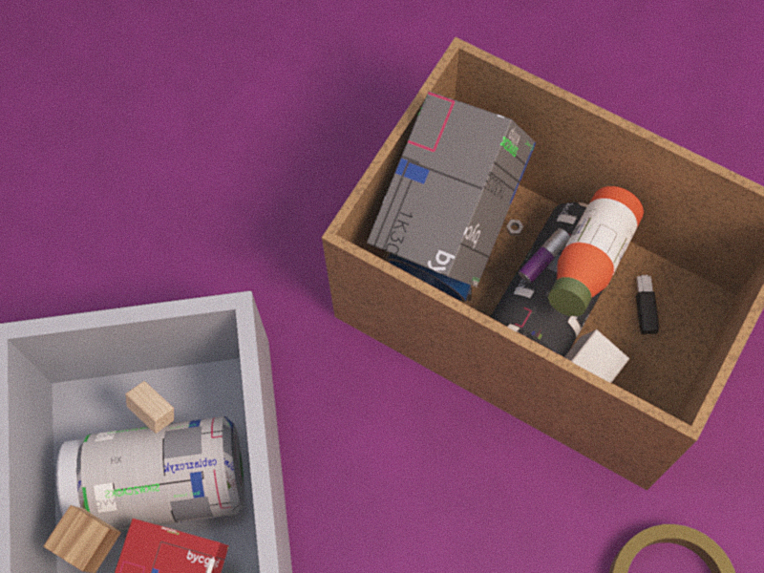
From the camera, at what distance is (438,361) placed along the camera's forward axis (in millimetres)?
933

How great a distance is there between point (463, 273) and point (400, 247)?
54 mm

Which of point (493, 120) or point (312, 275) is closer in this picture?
point (493, 120)

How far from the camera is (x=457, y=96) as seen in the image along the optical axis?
3.125ft

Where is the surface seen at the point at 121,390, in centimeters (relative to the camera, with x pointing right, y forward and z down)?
(-22.2, 96.3, 8.8)

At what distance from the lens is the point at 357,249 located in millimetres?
825

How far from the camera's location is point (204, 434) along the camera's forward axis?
87.3 cm

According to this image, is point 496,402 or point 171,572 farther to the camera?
point 496,402

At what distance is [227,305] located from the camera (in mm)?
864

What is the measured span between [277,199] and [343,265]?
7.77 inches

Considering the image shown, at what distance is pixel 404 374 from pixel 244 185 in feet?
0.761

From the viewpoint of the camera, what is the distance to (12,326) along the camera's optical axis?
33.90 inches

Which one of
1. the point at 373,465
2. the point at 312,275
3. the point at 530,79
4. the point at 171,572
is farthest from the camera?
the point at 312,275

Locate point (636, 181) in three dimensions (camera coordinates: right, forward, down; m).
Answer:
(0.206, 0.914, -0.085)

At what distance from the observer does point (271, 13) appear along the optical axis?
110.4 cm

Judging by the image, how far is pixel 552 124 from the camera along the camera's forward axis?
909 millimetres

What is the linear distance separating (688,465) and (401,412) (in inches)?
9.48
